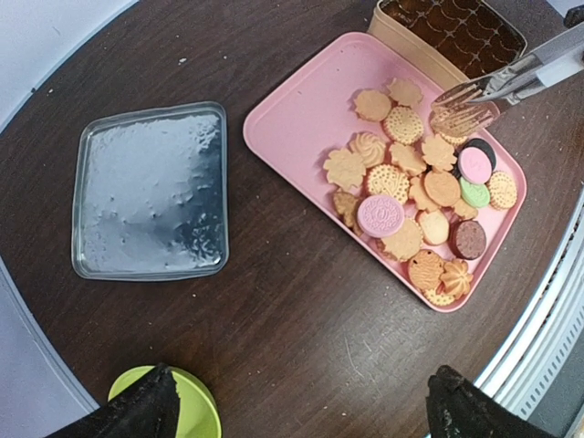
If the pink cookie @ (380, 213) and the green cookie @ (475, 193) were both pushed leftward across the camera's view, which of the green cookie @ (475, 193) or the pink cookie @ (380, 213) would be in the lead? the pink cookie
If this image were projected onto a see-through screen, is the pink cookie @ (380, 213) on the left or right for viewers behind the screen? left
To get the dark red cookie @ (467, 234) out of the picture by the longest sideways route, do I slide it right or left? left
